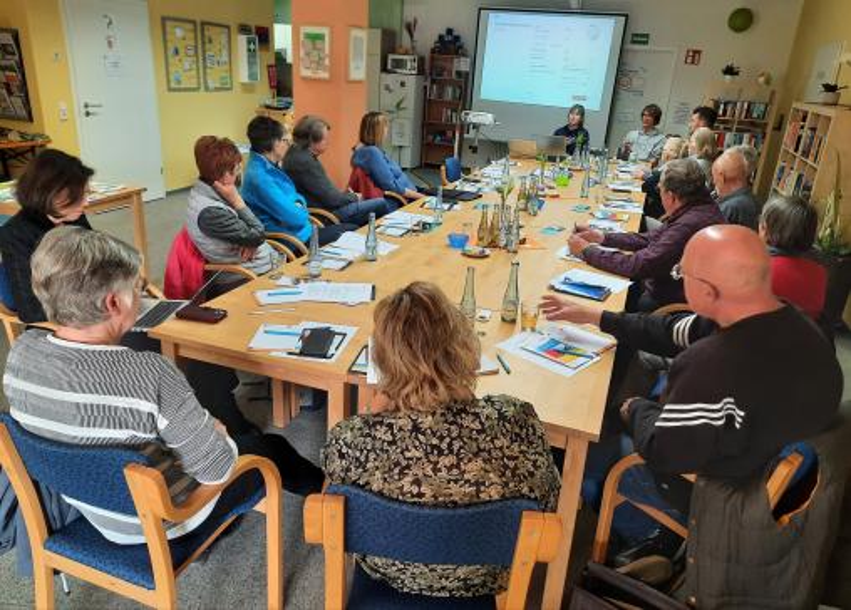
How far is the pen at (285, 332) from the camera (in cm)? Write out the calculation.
Edge pixels: (264, 331), (301, 331)
True size across the view ≈ 12.6 cm
Size in the image = 301 - 264 = 37 px
Focal length ≈ 610 px
Distance = focal length · true size / size in the image = 610 · 12.6 / 37 = 207.7 cm
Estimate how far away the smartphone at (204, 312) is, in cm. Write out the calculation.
Edge pixels: (178, 310), (226, 317)
True size across the view ≈ 17.1 cm
Size in the image = √((226 - 178)² + (317 - 310)²) = 49 px
Distance = focal length · true size / size in the image = 610 · 17.1 / 49 = 212.9 cm
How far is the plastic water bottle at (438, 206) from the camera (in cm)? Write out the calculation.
Edge pixels: (439, 185), (438, 223)
True size across the view ≈ 23.6 cm
Size in the image = √((439 - 438)² + (223 - 185)²) = 38 px
Distance = focal length · true size / size in the image = 610 · 23.6 / 38 = 378.8 cm
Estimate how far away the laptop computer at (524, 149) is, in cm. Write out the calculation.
Edge pixels: (508, 149), (537, 149)
True size across the view ≈ 34.4 cm
Size in the image = 537 - 508 = 29 px
Distance = focal length · true size / size in the image = 610 · 34.4 / 29 = 723.6 cm
